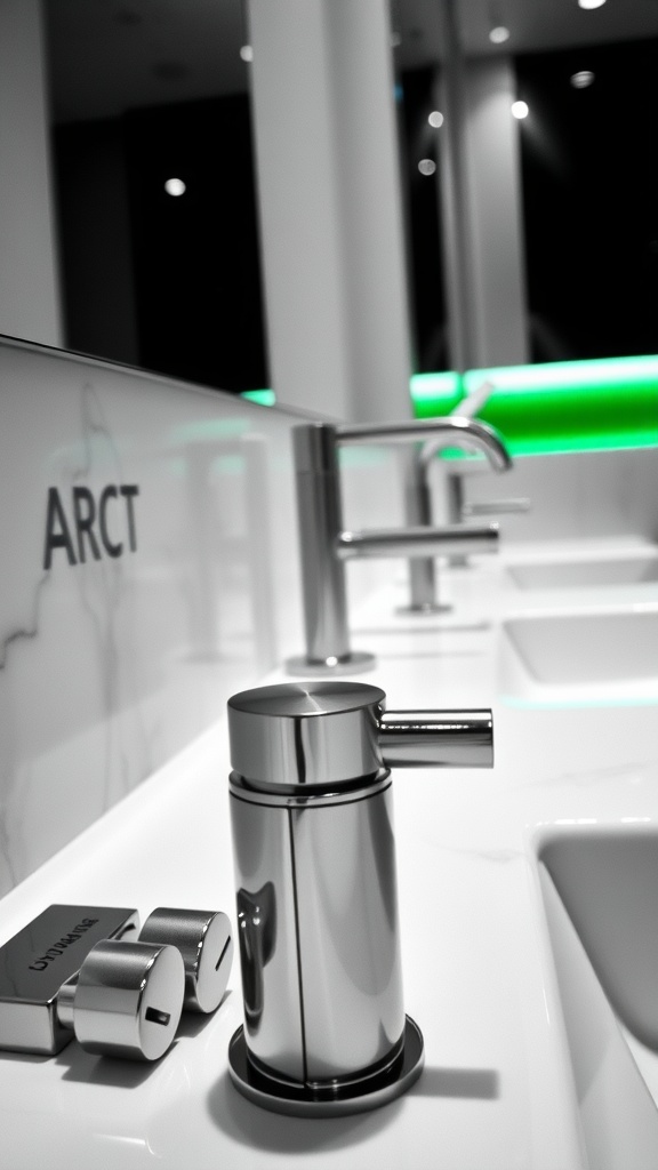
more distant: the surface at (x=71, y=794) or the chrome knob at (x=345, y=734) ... the surface at (x=71, y=794)
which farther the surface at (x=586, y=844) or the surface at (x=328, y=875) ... the surface at (x=586, y=844)
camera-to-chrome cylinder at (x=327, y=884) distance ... 17 inches
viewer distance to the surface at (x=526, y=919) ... 21 inches
